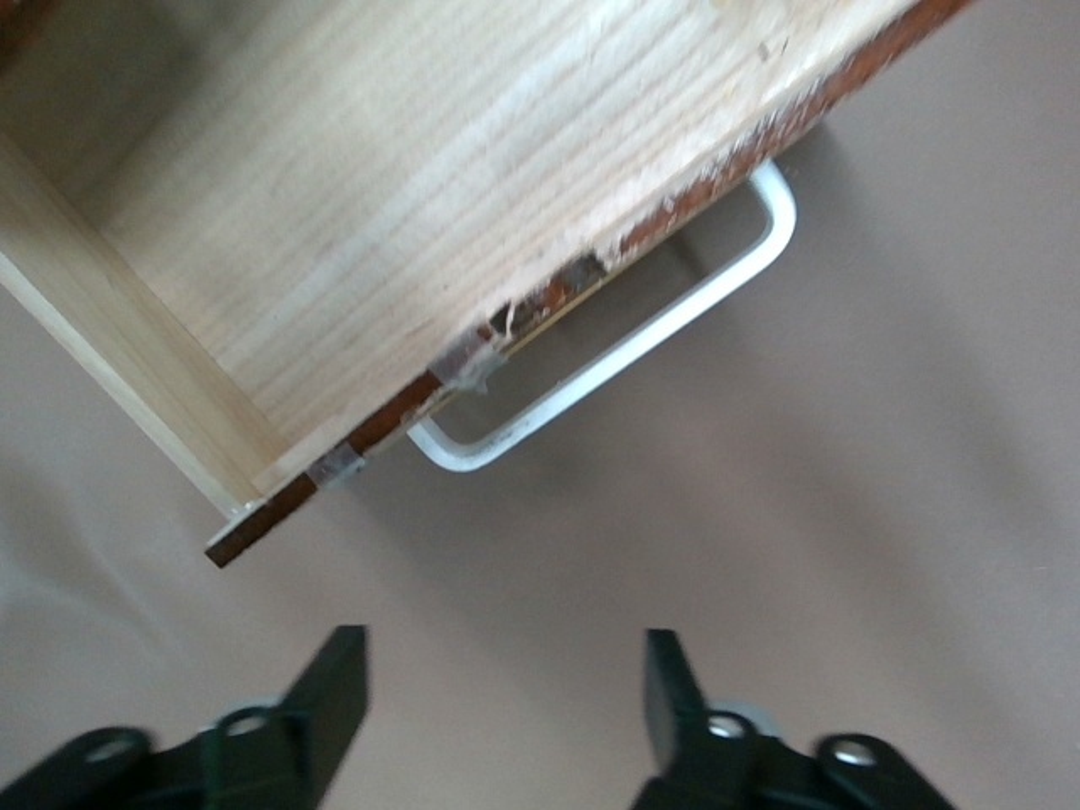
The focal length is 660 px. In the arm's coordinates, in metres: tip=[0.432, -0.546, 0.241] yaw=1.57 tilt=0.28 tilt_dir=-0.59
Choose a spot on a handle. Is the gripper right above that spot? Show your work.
Handle: at (623, 348)
Spot straight below the gripper: (591, 385)
Offset right in the image ≈ 0.024 m
Offset up in the image ≈ 0.055 m
Image right, in the arm's axes = (cos(yaw), sin(yaw)) = (cos(1.57), sin(1.57)) = (0.001, 1.000)
Image up, in the arm's axes = (-sin(yaw), cos(yaw)) = (-1.000, 0.001)
Move = offset right × image right + offset up × image up = 0.024 × (0.001, 1.000) + 0.055 × (-1.000, 0.001) = (-0.055, 0.024) m
New position = tip + move = (0.432, -0.546) + (-0.055, 0.024) = (0.377, -0.522) m
Distance to move = √((-0.055)² + 0.024²) = 0.060 m
Lined up (within 0.02 m)? 0.060 ≥ 0.02, so no
